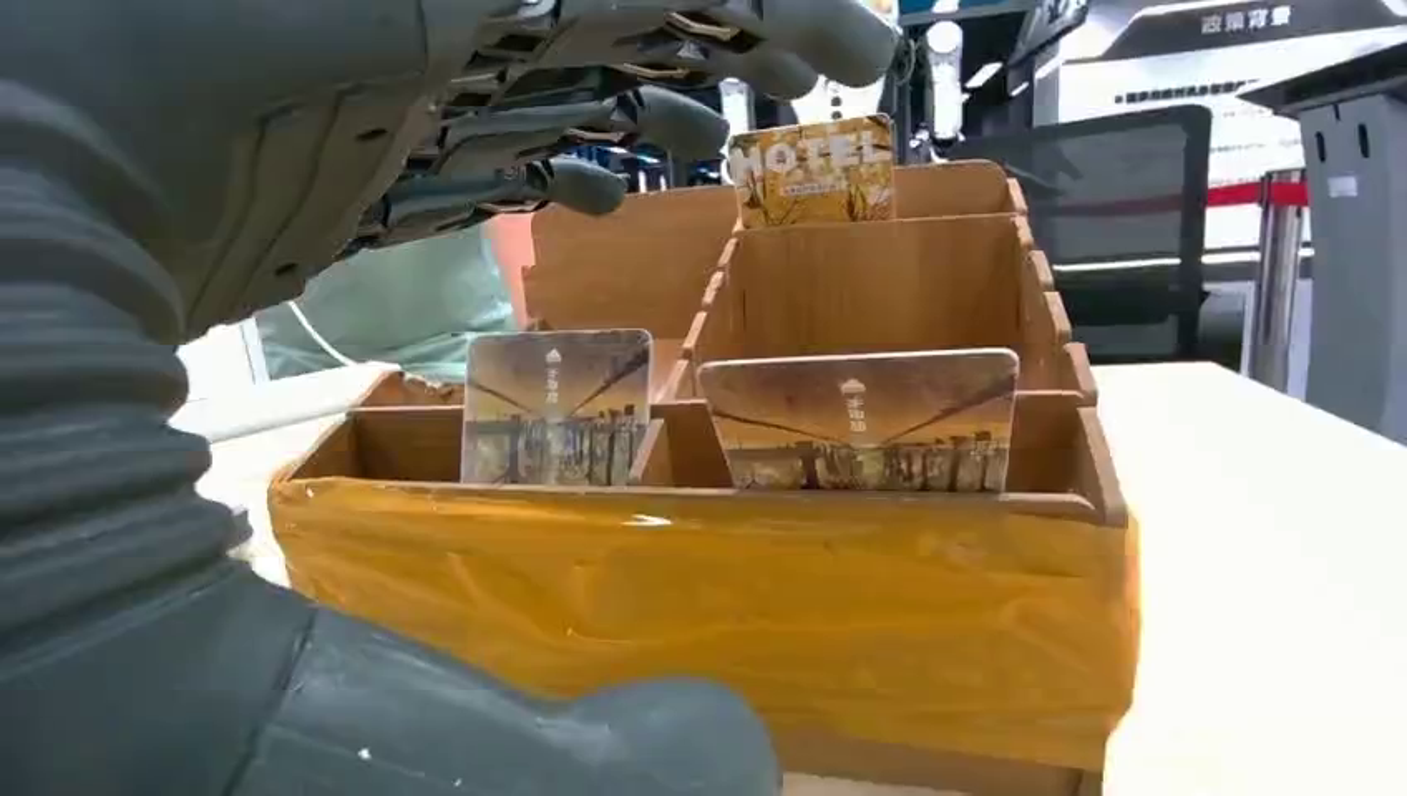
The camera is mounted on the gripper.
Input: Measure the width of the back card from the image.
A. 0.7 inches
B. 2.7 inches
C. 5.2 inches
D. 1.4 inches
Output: D
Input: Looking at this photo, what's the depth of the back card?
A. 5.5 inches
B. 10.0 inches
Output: B
